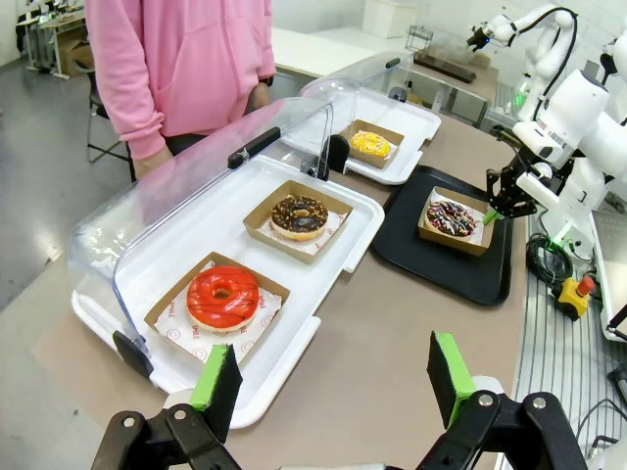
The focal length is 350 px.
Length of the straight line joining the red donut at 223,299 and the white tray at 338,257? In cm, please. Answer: 19.5
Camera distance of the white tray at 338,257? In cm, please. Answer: 54.1
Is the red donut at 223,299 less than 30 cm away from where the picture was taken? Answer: No
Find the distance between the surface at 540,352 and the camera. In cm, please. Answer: 62.3
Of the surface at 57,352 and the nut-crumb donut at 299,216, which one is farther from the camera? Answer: nut-crumb donut at 299,216
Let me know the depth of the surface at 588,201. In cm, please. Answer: 76.0
